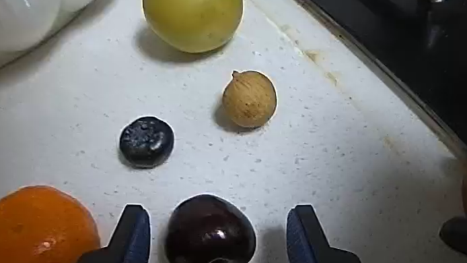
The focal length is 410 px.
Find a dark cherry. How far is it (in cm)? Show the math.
Pixel: (209, 245)
Endpoints: (163, 248), (249, 222)
Size in pixels = √((249 − 163)² + (248 − 222)²) = 90 px
Actual size ≈ 2.8 cm
Distance from the camera = focal length × actual size / size in pixels = 410 × 2.8 / 90 = 12.8 cm
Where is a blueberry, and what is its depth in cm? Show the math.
Pixel: (145, 142)
Endpoints: (118, 142), (173, 142)
Size in pixels = 173 − 118 = 55 px
Actual size ≈ 2.2 cm
Distance from the camera = focal length × actual size / size in pixels = 410 × 2.2 / 55 = 16.4 cm
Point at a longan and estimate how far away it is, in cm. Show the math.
Pixel: (249, 98)
Endpoints: (248, 71), (248, 130)
Size in pixels = 130 − 71 = 59 px
Actual size ≈ 2.3 cm
Distance from the camera = focal length × actual size / size in pixels = 410 × 2.3 / 59 = 16.0 cm
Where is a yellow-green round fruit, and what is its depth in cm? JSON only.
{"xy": [194, 1], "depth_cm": 17.8}
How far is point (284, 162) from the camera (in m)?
0.16
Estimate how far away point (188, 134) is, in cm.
17.5
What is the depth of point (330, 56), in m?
0.19
